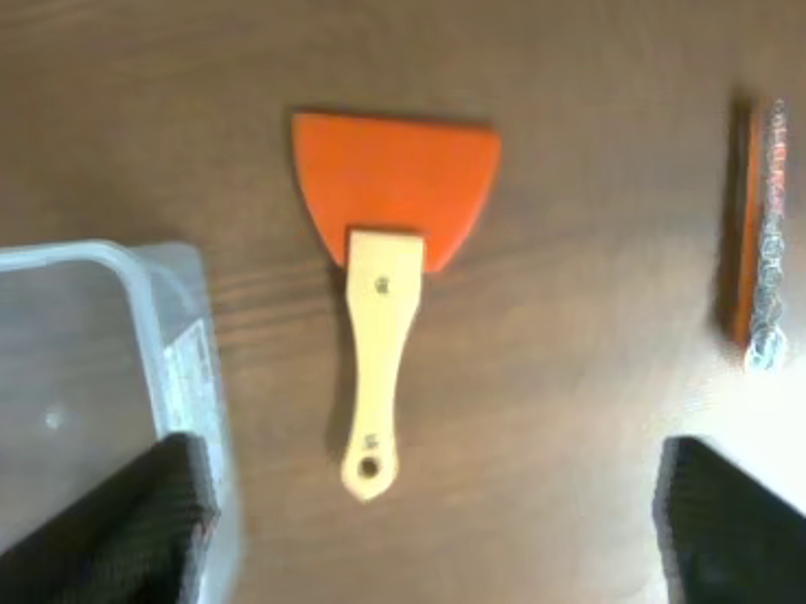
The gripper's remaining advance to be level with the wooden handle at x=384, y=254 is 22.7 cm.
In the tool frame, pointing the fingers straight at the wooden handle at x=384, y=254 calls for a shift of 2.1 cm to the left and 9.0 cm down.
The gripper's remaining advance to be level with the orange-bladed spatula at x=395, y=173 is 24.4 cm.
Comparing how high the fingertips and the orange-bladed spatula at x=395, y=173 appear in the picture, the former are lower.
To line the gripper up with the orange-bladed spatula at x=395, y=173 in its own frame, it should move 1.6 cm to the left and 5.5 cm down.
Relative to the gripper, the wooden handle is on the left.
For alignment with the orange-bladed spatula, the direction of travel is left.
